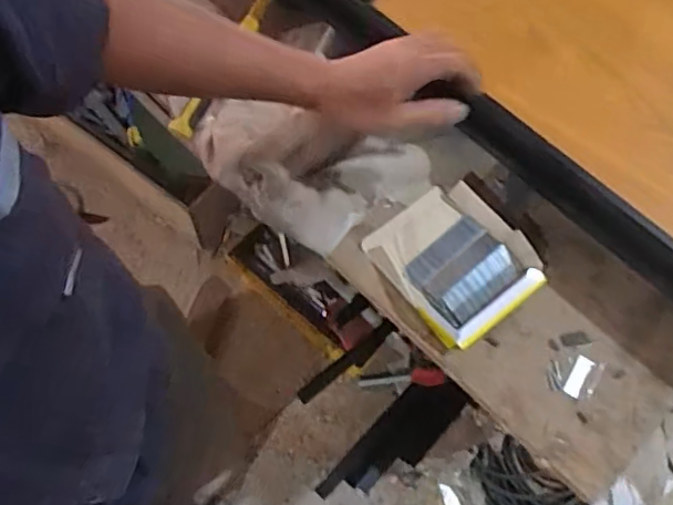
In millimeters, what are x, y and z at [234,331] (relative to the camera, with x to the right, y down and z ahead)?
(-257, 199, 1558)

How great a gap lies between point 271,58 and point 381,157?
7.85 inches

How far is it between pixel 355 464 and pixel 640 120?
60.0cm

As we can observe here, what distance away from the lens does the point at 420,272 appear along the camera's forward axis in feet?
2.260

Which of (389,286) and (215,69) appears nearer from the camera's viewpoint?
(215,69)

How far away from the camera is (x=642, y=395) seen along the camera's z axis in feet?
2.142

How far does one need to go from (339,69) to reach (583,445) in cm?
44.1

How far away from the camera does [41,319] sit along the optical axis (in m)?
0.311

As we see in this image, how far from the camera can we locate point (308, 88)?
21.65 inches

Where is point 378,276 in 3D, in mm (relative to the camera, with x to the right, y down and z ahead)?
(46, 27, 693)

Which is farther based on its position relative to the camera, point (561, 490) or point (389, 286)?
point (561, 490)

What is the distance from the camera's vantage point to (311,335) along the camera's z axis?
150.1 cm

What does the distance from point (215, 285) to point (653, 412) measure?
116.1 centimetres

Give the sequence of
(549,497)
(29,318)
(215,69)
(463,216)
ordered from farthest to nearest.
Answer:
(549,497), (463,216), (215,69), (29,318)

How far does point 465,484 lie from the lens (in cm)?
139.4

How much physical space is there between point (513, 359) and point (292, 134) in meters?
0.336

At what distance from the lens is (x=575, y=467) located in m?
0.620

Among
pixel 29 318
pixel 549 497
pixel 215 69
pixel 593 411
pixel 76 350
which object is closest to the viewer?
pixel 29 318

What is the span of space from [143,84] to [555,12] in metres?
0.452

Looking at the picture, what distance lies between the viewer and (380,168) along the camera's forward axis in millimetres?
695

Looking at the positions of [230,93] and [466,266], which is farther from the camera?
[466,266]

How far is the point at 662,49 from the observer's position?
674 millimetres

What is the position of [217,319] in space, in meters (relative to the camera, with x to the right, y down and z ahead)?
(-0.302, 0.170, 1.578)
